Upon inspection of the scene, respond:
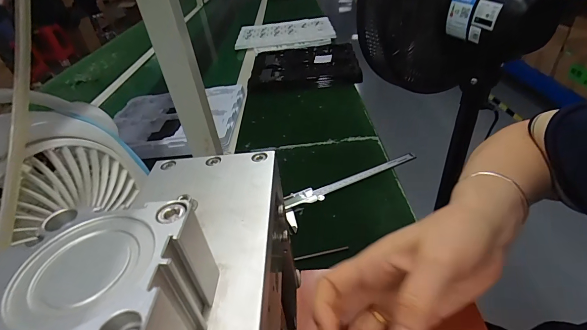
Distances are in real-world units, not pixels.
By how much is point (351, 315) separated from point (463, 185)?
13.7cm

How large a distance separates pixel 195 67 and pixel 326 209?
0.944ft

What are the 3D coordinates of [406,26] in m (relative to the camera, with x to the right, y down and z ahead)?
(0.216, -0.265, 0.607)

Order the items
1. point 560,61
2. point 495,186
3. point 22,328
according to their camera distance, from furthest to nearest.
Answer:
point 560,61
point 495,186
point 22,328

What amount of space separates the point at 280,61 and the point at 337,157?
0.52m

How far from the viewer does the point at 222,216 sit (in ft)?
0.53

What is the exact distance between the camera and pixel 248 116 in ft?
2.60

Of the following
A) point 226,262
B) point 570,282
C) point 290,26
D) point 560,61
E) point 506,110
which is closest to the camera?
point 226,262

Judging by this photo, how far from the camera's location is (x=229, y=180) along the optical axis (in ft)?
0.61

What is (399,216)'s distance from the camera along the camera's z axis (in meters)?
0.47

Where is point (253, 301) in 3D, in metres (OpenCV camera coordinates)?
(-0.016, 0.053, 0.124)

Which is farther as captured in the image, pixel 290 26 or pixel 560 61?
pixel 560 61

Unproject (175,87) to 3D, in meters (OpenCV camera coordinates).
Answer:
(-0.170, -0.112, 0.457)

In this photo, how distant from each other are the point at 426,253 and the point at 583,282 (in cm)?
36.7

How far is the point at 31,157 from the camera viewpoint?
278 millimetres

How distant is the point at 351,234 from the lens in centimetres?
45.9

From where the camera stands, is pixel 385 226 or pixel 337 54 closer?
pixel 385 226

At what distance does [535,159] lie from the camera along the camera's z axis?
30.7 cm

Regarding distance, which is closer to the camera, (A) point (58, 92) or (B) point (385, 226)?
(B) point (385, 226)

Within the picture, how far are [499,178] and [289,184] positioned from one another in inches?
15.65

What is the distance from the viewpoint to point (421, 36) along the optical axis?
0.60 meters

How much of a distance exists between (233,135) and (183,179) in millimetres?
518

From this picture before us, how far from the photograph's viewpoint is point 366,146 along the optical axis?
63.6 cm
